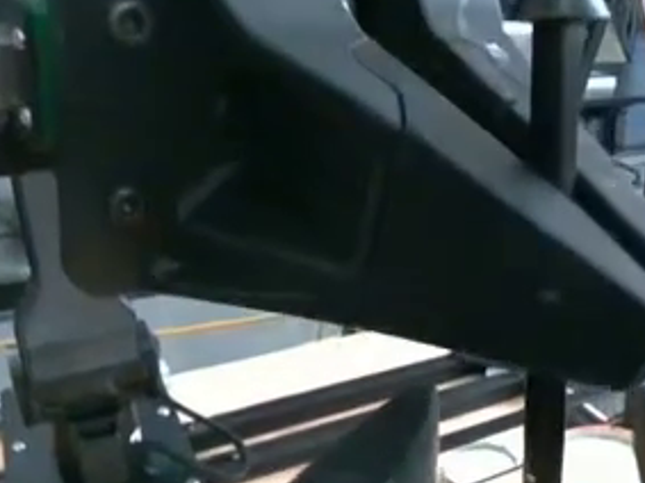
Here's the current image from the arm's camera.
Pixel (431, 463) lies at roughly 9.0 cm from the camera.
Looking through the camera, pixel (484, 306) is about 8.3 cm away.
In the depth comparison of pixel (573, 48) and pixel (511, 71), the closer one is pixel (573, 48).
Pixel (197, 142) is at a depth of 10.4 cm.
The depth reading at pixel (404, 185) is 8.5 cm.
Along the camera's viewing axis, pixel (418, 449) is 8.3 cm out.
